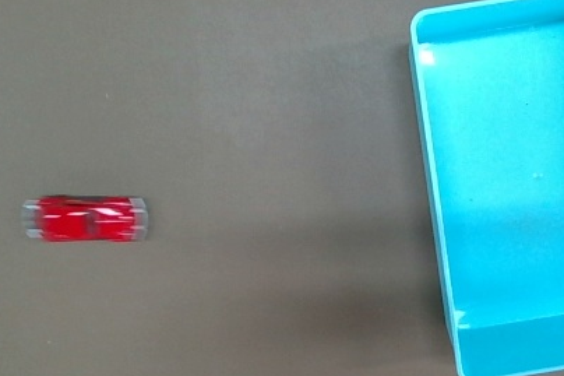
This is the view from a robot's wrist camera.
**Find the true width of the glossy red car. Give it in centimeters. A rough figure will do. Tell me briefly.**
Around 4cm across.

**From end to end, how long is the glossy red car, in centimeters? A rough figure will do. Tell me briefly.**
Estimated 13cm.

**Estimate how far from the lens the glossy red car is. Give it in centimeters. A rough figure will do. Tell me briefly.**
54cm.

